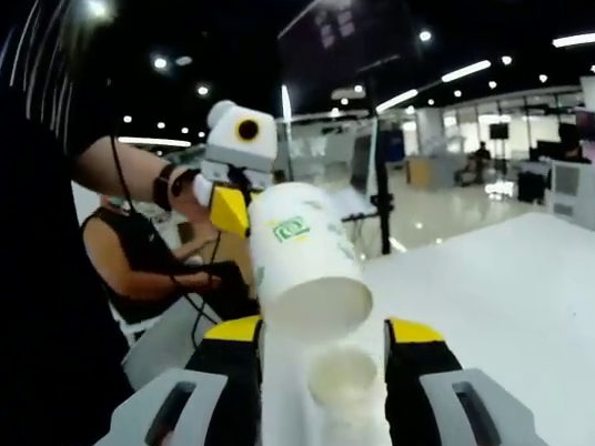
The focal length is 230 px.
[request] From where this photo was taken, how far away is the surface at <165, 347>? Use a full sentence.
[reply] Looking through the camera, the surface at <165, 347> is about 0.8 feet away.
[request] The green logo at <290, 230> is how far from the camera? Use a full sentence.
[reply] The range from the camera to the green logo at <290, 230> is 0.4 feet.
[request] I want to know how far the surface at <407, 165> is from the camera. Use a full sentence.
[reply] The camera sees the surface at <407, 165> at a depth of 16.0 feet.
[request] camera to the surface at <463, 342> longer than camera to the surface at <433, 94>?
[reply] no
[request] Which one is less deep in the scene, the surface at <431, 132> or the surface at <350, 52>? Use a full sentence.
[reply] Of the surface at <431, 132> and the surface at <350, 52>, the lower depth value goes to the surface at <350, 52>.
[request] Depth to the surface at <284, 158>, please. Use a full sentence.
[reply] The surface at <284, 158> has a depth from the camera of 19.1 feet.
[request] Could you tell me how far apart the green logo at <290, 230> and the surface at <165, 347> really are? Use a full sentence.
[reply] distance from the green logo at <290, 230> to the surface at <165, 347> is roughly 0.9 feet
[request] Checking: how far is the surface at <463, 342> from the surface at <431, 132>? Use a full sentence.
[reply] The surface at <431, 132> lies at a distance from the surface at <463, 342> of about 18.6 feet.
